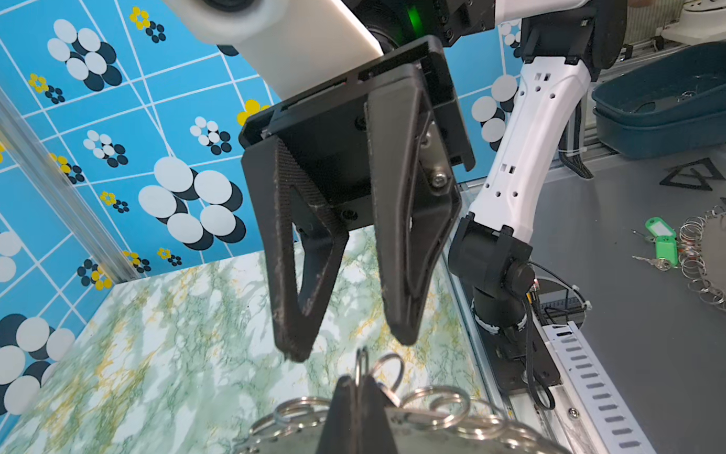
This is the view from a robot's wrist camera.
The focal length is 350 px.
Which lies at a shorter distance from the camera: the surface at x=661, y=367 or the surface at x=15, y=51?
The surface at x=661, y=367

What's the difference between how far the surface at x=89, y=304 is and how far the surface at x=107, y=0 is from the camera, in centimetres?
Around 23.1 cm

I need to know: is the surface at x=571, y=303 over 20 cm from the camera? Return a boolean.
True

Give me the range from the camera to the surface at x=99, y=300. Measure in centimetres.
Around 77.7 cm

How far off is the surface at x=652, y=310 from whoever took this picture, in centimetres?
Around 45.7 cm

